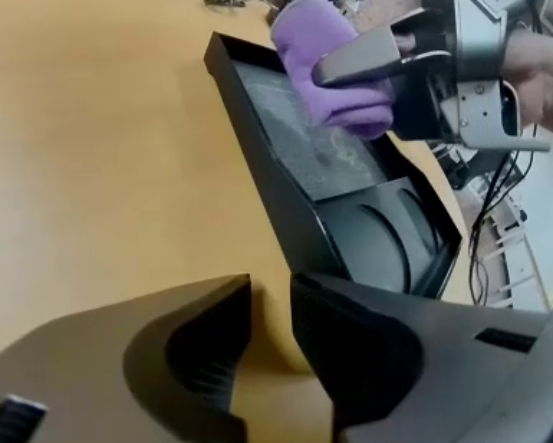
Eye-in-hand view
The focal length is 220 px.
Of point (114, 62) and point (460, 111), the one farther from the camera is point (114, 62).
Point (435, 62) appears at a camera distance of 9.8 centimeters.
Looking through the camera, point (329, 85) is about 14.3 centimeters away.
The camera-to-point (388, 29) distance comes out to 9.7 centimeters.
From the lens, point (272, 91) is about 21.6 centimeters away.
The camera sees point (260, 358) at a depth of 11.9 centimeters.
